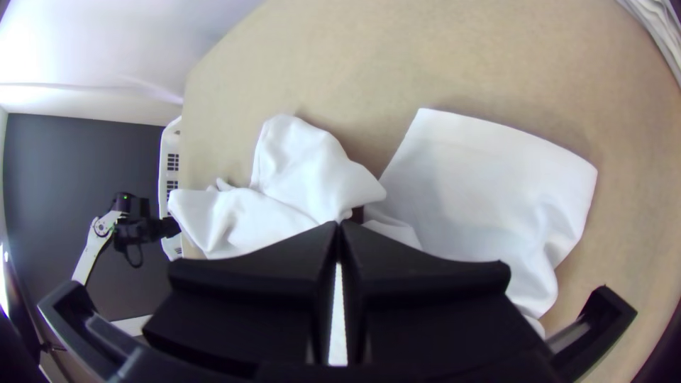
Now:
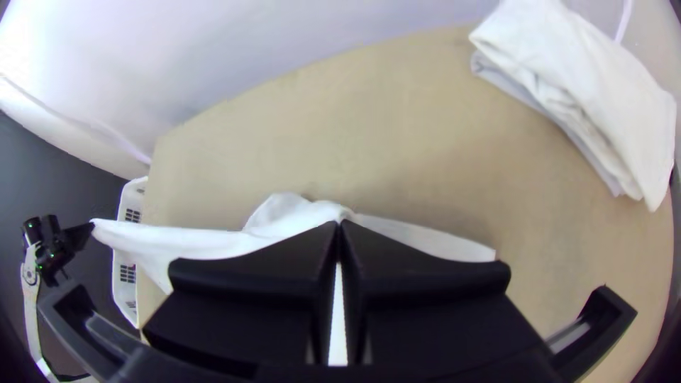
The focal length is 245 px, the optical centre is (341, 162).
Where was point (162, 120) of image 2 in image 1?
[189, 55]
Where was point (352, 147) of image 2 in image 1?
[404, 29]
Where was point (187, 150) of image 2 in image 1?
[215, 74]
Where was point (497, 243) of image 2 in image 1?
[597, 160]
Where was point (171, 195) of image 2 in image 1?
[203, 125]
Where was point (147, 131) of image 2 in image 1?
[176, 71]
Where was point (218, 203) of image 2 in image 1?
[249, 122]
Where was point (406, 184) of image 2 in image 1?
[480, 70]
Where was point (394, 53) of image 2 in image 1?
out of view
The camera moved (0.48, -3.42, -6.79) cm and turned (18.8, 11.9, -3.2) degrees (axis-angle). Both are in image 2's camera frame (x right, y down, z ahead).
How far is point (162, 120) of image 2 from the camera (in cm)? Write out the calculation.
In image 1: (189, 55)
Lens distortion: too large to triangulate
Depth ≈ 69.1 cm
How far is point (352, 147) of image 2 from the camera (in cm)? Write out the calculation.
In image 1: (404, 29)
Lens distortion: too large to triangulate
Depth ≈ 31.8 cm
